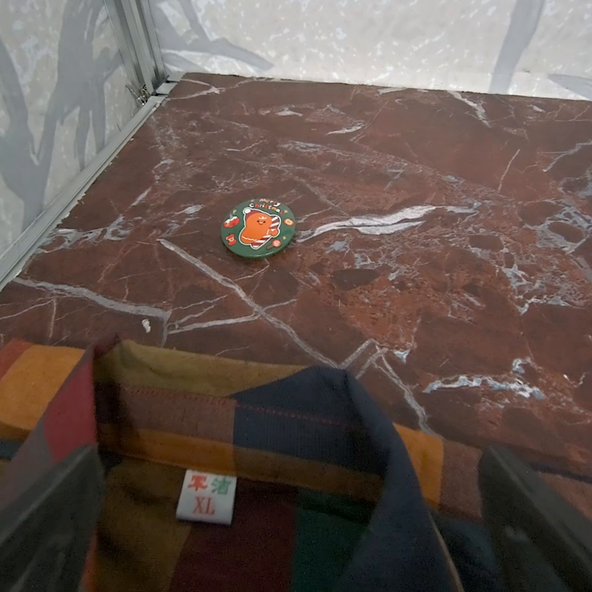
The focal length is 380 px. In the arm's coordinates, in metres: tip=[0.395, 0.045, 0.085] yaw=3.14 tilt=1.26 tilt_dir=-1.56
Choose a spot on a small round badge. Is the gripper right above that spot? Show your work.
Small round badge: pixel (259, 225)
Going straight down, the gripper lands at: (291, 519)
Error right in the image: about -0.018 m
Error up in the image: about 0.157 m
Image right, in the arm's axes = (cos(yaw), sin(yaw)) = (cos(3.14), sin(3.14)) = (-1.000, 0.002)
Image up, in the arm's axes = (-sin(yaw), cos(yaw)) = (-0.002, -1.000)
Move = error right * image right + error up * image up = -0.018 * (-1.000, 0.002) + 0.157 * (-0.002, -1.000) = (0.018, -0.157) m
Target = tip + move = (0.395, 0.045) + (0.018, -0.157) = (0.413, -0.112) m
Length of the move = sqrt(0.018^2 + (-0.157)^2) = 0.158 m
Lined up (within 0.02 m)? 0.158 >= 0.02, so no
